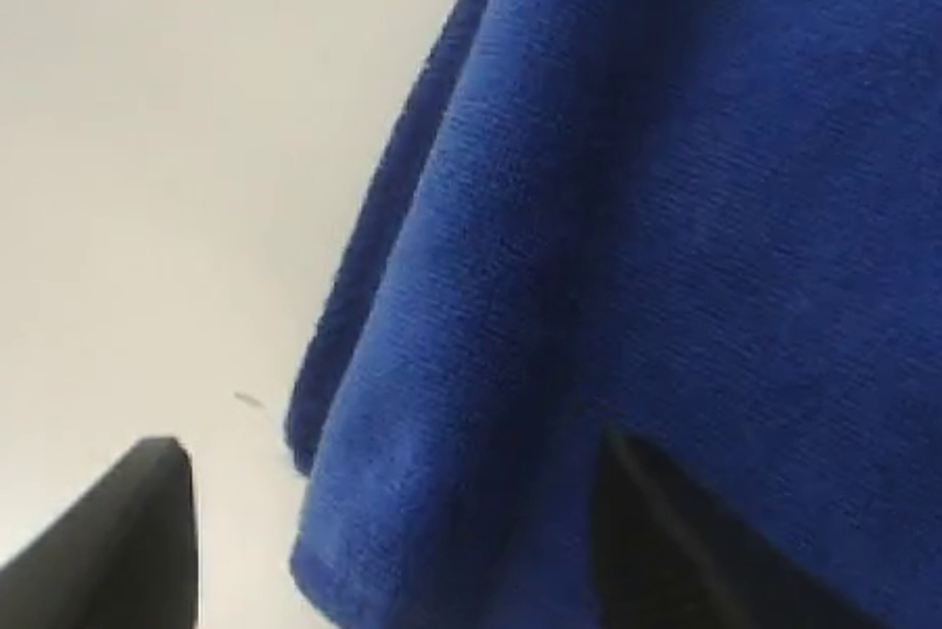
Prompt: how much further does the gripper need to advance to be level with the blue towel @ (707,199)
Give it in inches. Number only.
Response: 1.7

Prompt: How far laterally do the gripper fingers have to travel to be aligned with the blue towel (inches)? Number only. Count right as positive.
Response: 1.8

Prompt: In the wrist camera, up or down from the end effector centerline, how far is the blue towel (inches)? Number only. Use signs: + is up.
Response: 0.9

